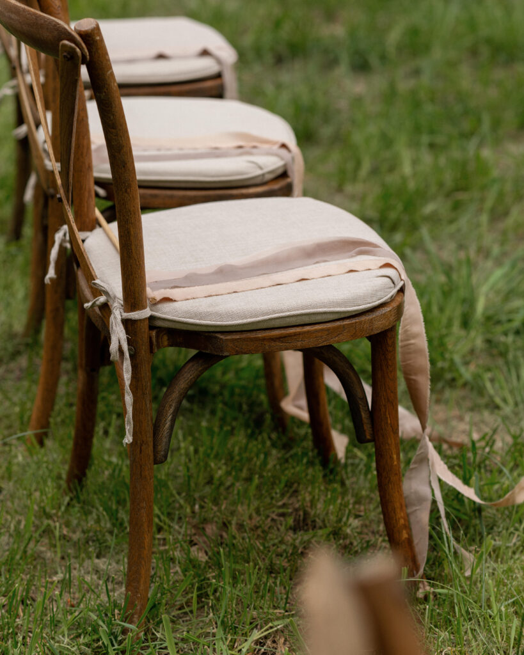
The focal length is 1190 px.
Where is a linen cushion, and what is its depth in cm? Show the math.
Position in the image: (247, 240)
Edges: (87, 250), (398, 276)
Size in the image = √((398 - 87)² + (276 - 250)²) = 312 px
Actual size ≈ 44.9 cm
Distance from the camera = focal length × actual size / size in the image = 1190 × 44.9 / 312 = 171.3 cm
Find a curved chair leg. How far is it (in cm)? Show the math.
Position in the image: (141, 475)
Edges: (135, 622), (141, 321)
Size in the image = √((141 - 135)² + (622 - 321)²) = 301 px
Actual size ≈ 43.0 cm
Distance from the camera = focal length × actual size / size in the image = 1190 × 43.0 / 301 = 170.0 cm
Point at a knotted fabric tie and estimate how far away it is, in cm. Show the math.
Position in the image: (119, 343)
Edges: (109, 284), (132, 439)
Size in the image = √((132 - 109)² + (439 - 284)²) = 157 px
Actual size ≈ 21.0 cm
Distance from the camera = focal length × actual size / size in the image = 1190 × 21.0 / 157 = 159.2 cm
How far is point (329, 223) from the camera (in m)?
1.780
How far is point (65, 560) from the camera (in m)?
1.991
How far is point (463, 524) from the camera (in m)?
2.045
